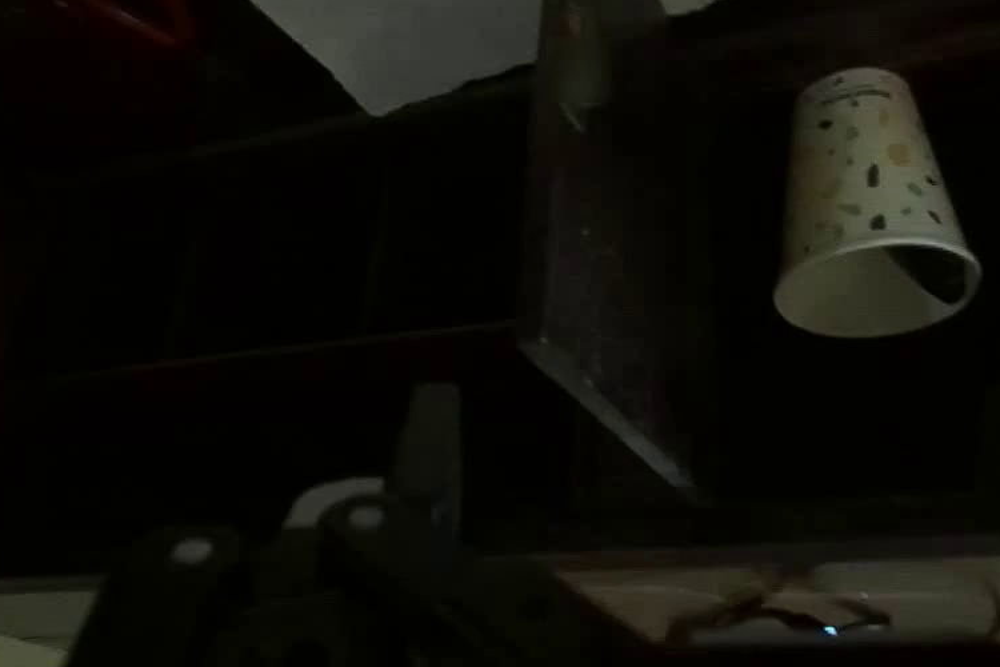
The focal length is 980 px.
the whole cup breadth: 7.4 cm
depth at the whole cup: 43.0 cm
